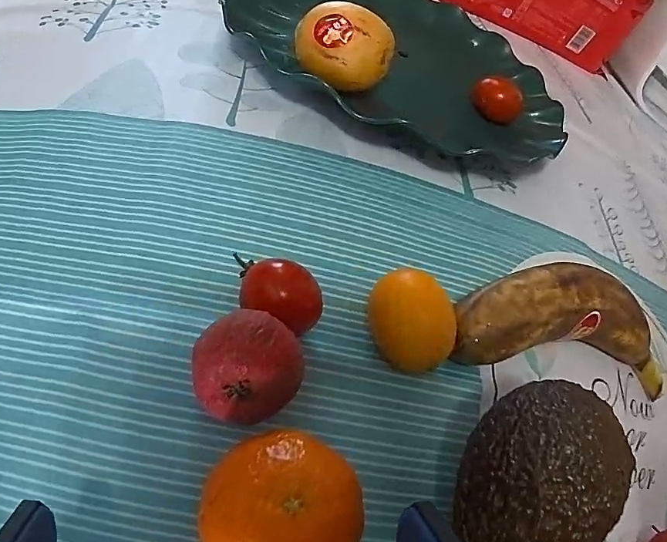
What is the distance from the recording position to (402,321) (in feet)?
0.522

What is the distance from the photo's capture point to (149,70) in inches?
9.31

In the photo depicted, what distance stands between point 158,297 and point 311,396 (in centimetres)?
6.5

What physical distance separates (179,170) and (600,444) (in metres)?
0.189

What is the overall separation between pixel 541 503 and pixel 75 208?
0.196 metres

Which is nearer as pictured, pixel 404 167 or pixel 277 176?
pixel 277 176

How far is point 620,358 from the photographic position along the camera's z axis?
0.728 ft

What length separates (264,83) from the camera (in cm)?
25.3

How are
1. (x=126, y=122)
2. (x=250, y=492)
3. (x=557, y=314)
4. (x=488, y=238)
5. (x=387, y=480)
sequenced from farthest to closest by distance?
(x=488, y=238)
(x=126, y=122)
(x=557, y=314)
(x=387, y=480)
(x=250, y=492)

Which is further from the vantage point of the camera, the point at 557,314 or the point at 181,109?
the point at 181,109

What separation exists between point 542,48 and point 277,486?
0.560 metres

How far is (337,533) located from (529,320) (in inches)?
4.46

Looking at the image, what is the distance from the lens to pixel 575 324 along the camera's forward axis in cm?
19.1

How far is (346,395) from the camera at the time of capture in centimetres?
16.3

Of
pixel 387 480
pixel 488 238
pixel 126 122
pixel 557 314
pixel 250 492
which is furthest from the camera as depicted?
pixel 488 238

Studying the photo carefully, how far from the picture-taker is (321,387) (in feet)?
0.530

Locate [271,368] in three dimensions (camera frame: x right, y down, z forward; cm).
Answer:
(-1.7, 2.7, 13.0)

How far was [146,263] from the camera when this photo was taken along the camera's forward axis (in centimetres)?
16.8

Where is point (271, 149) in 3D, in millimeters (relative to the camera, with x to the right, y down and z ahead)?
(-27, -58, 221)

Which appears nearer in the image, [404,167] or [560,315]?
[560,315]

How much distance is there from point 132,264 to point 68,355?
0.043 meters

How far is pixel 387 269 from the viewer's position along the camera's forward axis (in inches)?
7.93

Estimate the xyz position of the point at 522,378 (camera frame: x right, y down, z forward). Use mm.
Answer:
(85, 42, 195)
